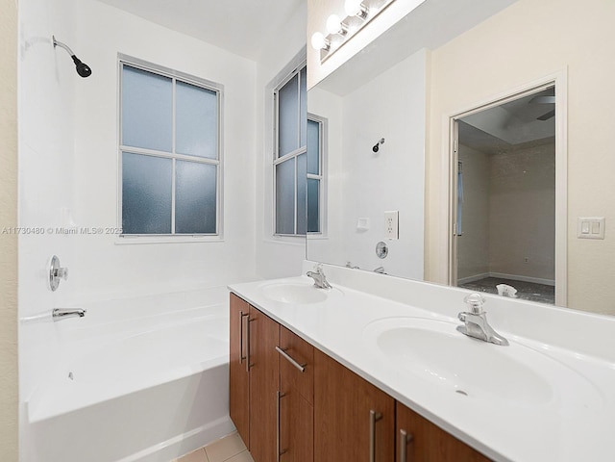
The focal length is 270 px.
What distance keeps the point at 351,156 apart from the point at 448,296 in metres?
0.87

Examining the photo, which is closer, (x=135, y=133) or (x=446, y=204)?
(x=446, y=204)

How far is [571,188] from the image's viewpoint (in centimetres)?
75

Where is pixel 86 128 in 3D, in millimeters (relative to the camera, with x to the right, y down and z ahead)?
(-1688, -783, 2059)

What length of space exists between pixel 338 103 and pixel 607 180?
122 cm

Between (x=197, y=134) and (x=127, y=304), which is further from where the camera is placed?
(x=197, y=134)

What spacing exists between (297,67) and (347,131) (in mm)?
1243

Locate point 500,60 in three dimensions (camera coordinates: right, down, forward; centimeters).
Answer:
(62, -55, 87)

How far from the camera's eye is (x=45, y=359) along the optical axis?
131cm

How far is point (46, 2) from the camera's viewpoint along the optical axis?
4.49 feet

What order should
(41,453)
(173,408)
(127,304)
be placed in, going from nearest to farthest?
1. (41,453)
2. (173,408)
3. (127,304)

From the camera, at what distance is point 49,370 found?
4.48ft

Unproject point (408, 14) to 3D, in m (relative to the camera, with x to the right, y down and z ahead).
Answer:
(0.43, -0.91, 1.14)

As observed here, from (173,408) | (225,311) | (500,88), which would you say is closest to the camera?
(500,88)

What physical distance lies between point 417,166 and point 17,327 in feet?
5.48

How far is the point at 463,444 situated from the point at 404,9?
1.50 metres

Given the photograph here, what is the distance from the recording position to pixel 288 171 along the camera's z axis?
2.52 m

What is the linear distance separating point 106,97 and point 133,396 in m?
2.18

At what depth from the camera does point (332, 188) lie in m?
1.63

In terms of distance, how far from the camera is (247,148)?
111 inches

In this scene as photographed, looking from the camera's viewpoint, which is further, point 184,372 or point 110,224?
point 110,224

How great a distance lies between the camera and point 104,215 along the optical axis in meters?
2.14

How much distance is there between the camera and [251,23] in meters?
2.29
